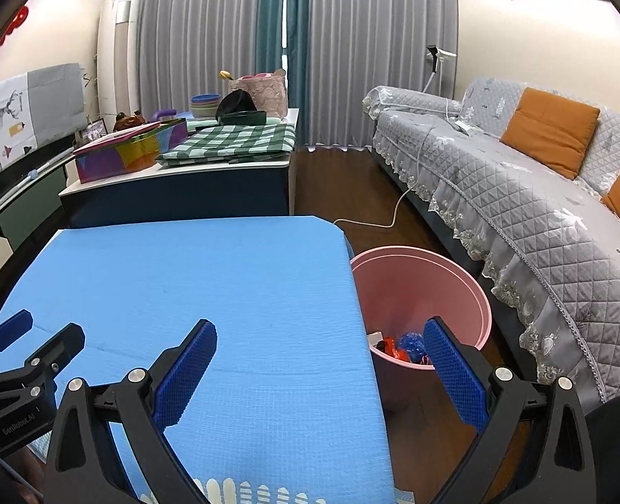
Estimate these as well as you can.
Kindly provide the distance between the trash located at (x=402, y=347) and the surface at (x=153, y=65). [millimeters] Digits only.
2692
Let me know the depth of the trash located at (x=402, y=347). [millimeters] Digits only.
474
How far back from the lens is the pink bin located at (x=465, y=278) (millimeters)? Digits only.
387
does the surface at (x=153, y=65) sit closer to the lens than the quilted sofa located at (x=527, y=211) does
nope
